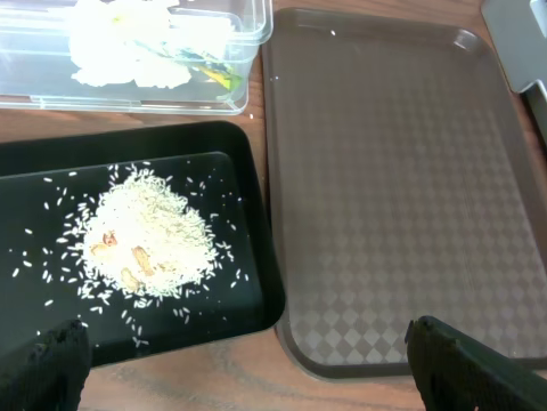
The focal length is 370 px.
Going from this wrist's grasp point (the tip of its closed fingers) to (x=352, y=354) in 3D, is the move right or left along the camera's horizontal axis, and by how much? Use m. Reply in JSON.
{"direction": "right", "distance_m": 0.075}

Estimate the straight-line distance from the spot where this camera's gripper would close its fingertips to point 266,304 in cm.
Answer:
22.9

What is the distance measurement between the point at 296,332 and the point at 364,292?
73mm

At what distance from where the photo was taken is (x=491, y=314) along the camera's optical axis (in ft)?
1.185

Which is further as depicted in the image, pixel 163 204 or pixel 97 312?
pixel 163 204

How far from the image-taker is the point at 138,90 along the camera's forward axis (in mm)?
349

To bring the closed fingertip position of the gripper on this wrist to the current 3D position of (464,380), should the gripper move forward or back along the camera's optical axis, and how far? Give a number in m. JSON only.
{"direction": "back", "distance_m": 0.019}

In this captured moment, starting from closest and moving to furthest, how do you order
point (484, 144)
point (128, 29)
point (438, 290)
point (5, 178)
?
1. point (128, 29)
2. point (5, 178)
3. point (438, 290)
4. point (484, 144)

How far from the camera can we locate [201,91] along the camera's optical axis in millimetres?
362

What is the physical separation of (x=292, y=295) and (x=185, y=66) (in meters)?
0.224

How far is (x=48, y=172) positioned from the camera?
12.56 inches

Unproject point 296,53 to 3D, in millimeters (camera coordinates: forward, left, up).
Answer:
(435, -26, 178)

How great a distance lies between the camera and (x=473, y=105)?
0.459 metres

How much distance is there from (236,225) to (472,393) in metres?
0.277

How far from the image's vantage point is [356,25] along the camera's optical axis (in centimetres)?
46.5

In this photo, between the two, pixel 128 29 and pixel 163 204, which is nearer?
pixel 128 29

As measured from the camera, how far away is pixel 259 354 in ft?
0.996

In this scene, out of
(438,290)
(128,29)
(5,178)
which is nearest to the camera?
(128,29)

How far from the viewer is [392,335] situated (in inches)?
13.13

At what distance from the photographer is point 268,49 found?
1.396ft

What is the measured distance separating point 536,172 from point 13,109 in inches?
21.84

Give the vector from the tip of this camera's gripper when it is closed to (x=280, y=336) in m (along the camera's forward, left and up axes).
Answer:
(0.214, -0.013, -0.075)

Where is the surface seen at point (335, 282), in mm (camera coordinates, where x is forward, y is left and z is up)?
(340, -55, -70)

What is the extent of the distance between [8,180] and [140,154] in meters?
0.117

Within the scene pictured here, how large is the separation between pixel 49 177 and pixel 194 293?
167 millimetres

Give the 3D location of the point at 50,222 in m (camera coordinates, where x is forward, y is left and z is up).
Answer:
(0.304, 0.192, -0.014)

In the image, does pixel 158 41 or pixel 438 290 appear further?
pixel 438 290
